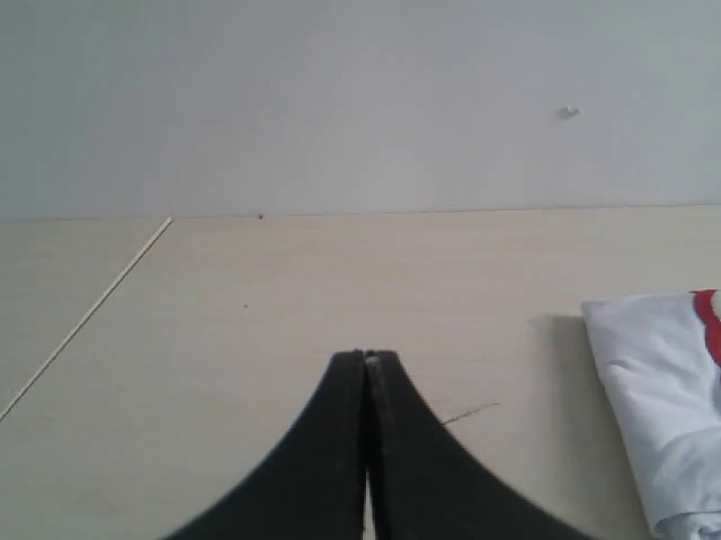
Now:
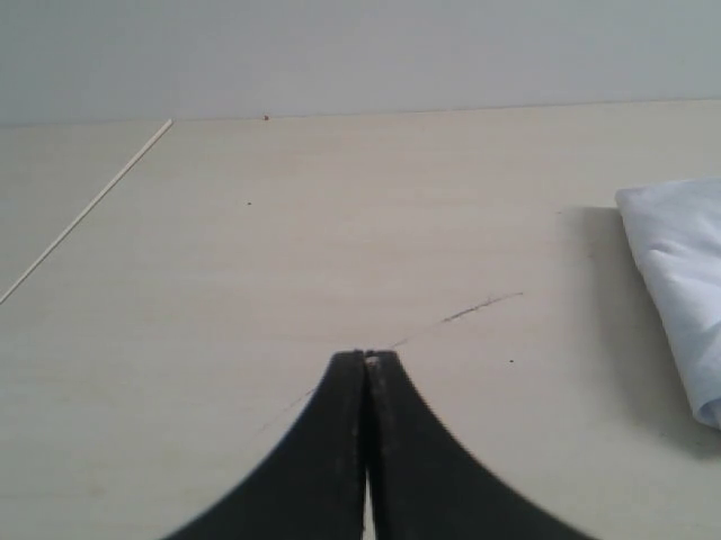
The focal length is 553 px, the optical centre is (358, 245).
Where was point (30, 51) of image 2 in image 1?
[41, 155]
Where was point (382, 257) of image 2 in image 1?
hidden
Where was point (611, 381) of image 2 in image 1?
[579, 496]
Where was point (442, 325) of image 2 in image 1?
hidden
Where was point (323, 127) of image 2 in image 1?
[314, 228]
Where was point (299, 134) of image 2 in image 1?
[291, 234]
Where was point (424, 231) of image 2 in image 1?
[408, 337]
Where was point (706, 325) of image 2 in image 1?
[660, 444]
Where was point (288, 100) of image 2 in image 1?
[282, 202]
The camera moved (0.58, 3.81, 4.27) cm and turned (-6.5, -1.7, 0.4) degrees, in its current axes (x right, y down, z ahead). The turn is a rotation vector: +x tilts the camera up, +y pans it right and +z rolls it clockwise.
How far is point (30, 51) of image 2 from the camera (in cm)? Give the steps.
Match in image 1: (41, 155)
Lens distortion: small
Corrected for the turn = (41, 155) rotated by (6.5, 1.7, -0.4) degrees = (54, 93)
Parallax in y = 93 - 51 = 42 px
Pixels from centre = 93 - 245 = -152 px
Depth = (focal length · move down - pixels from centre · move ahead) / parallax = (553 · 3.81 - (-152) · 4.27) / 42 = (2106.93 - (-649.04)) / 42 = 2755.97 / 42 = 65.6 cm
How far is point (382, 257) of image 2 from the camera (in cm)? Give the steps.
Match in image 1: hidden, so can't triangulate
Depth by eye ≈ 43.6 cm
